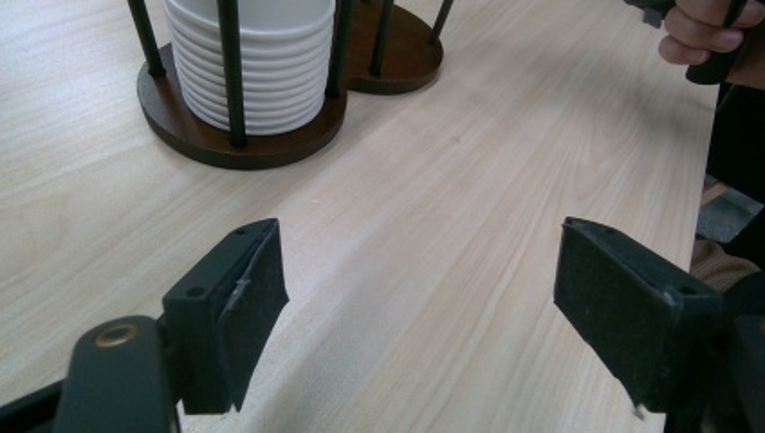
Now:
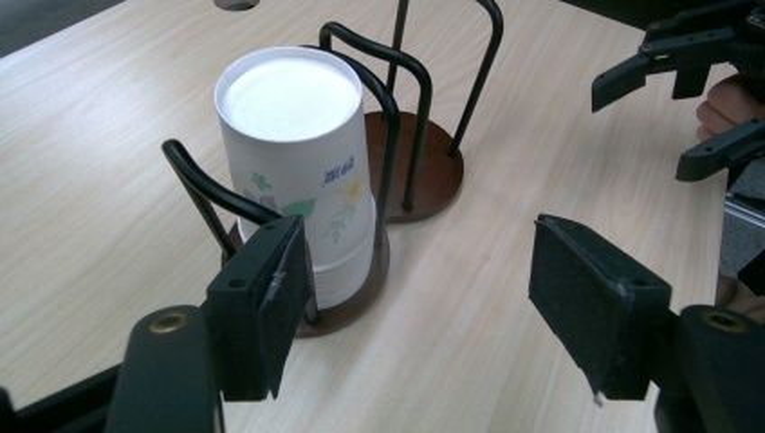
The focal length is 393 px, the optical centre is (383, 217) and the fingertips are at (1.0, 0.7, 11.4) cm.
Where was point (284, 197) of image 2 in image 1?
out of view
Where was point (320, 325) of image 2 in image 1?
[245, 149]
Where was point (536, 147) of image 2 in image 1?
[520, 67]
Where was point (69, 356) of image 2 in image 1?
out of view
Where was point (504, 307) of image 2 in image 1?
[468, 186]
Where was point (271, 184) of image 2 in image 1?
out of view
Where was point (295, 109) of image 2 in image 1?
out of view
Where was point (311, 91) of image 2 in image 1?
out of view
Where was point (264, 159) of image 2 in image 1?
out of view
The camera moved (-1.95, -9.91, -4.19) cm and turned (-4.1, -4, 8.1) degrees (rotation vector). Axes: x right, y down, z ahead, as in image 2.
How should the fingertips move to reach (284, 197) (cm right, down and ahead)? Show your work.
In image 1: out of view, so can't triangulate
Depth ~ 15.0 cm
Right of the camera = (x - centre x) * depth / focal length = (284 - 383) * 15.0 / 393 = -3.8 cm
Down from the camera = (y - centre y) * depth / focal length = (197 - 217) * 15.0 / 393 = -0.8 cm
From the fingertips = (right, down, depth) - fingertips = (-3.8, -0.8, 15.0) - (1.0, 0.7, 11.4) = (-4.8, -1.5, 3.6) cm
Between the fingers? no
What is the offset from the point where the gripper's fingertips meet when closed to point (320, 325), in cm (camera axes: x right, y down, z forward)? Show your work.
In image 1: (245, 149)
Lens distortion: small
Corrected for the turn = (245, 149) rotated by (4.1, 4, -8.1) degrees = (263, 140)
Shift in y = 140 - 325 = -185 px
Pixels from centre = 140 - 217 = -77 px
Depth = (focal length * move down - pixels from centre * move ahead) / shift = (393 * (-9.91) - (-77) * (-4.19)) / (-185) = (-3894.63 - 322.63) / (-185) = -4217.26 / (-185) = 22.8 cm
Right of the camera = (x - centre x) * depth / focal length = (320 - 383) * 22.8 / 393 = -3.7 cm
Down from the camera = (y - centre y) * depth / focal length = (325 - 217) * 22.8 / 393 = 6.3 cm
From the fingertips = (right, down, depth) - fingertips = (-3.7, 6.3, 22.8) - (1.0, 0.7, 11.4) = (-4.7, 5.6, 11.4) cm
Between the fingers? no
